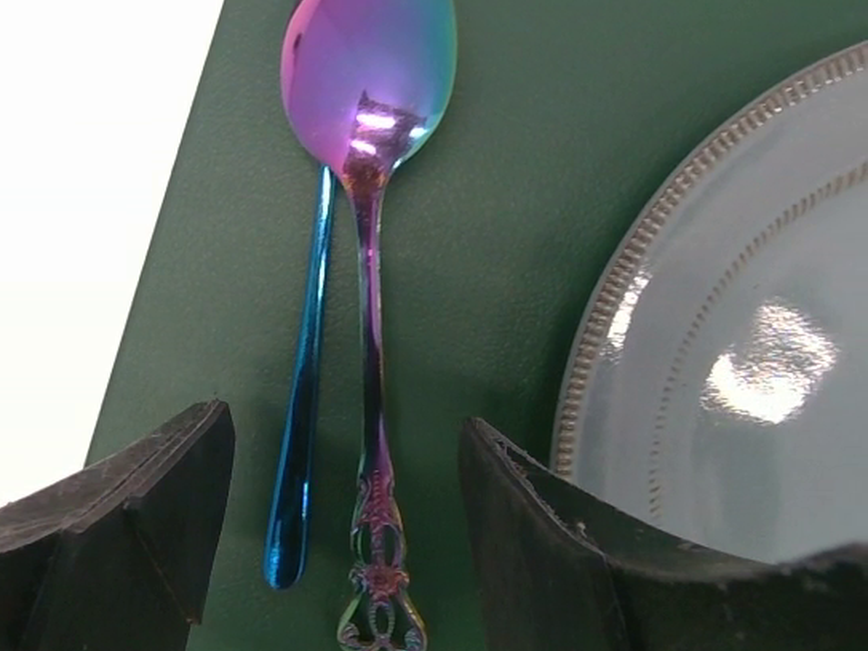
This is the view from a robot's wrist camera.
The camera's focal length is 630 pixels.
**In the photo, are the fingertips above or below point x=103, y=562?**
above

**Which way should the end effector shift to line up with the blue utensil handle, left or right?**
left

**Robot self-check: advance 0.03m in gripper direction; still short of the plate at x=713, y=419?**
no

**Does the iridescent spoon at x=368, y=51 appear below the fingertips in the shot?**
no

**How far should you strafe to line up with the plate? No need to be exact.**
0.10m right

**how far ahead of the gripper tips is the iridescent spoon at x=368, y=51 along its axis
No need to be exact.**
about 0.07m

